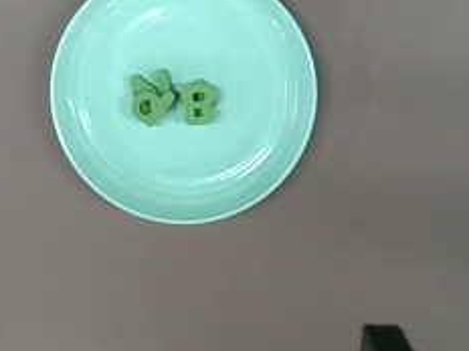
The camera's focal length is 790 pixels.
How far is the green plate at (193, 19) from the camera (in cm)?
59.3
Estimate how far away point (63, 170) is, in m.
0.625
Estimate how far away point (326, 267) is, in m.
0.625
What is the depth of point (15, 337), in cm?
64.5
